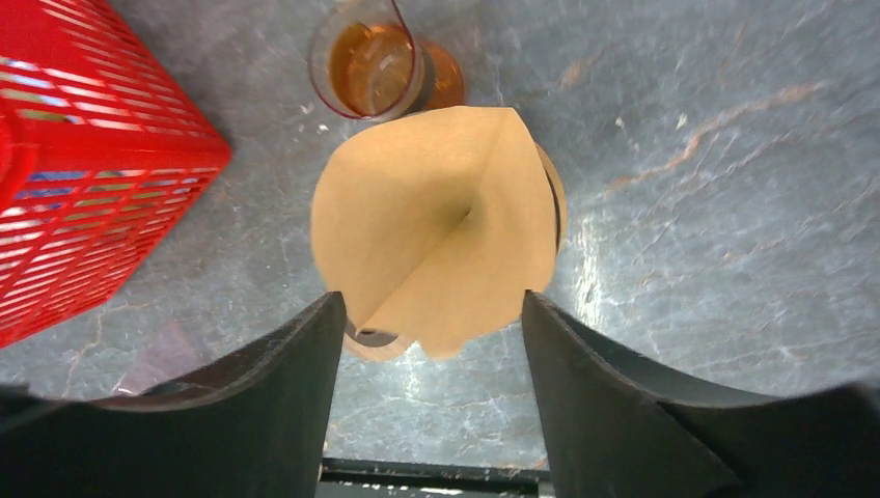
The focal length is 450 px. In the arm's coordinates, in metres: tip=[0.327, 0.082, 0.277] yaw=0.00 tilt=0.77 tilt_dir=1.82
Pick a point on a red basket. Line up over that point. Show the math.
Red basket: pixel (114, 153)
Where the gripper would land: (462, 271)
Error right in the picture ≈ -0.248 m
Error up in the picture ≈ 0.063 m
Picture right, in the arm's axes = (cos(yaw), sin(yaw)) = (cos(0.00), sin(0.00)) = (1.000, 0.000)
Picture up, in the arm's axes = (-sin(yaw), cos(yaw)) = (0.000, 1.000)
Move = error right × picture right + error up × picture up = -0.248 × (1.000, 0.000) + 0.063 × (0.000, 1.000) = (-0.248, 0.063) m
New position = tip + move = (0.327, 0.082) + (-0.248, 0.063) = (0.079, 0.145) m
Length of the move = √((-0.248)² + 0.063²) = 0.256 m
Lined up before moving (within 0.02 m)? 0.256 ≥ 0.02, so no
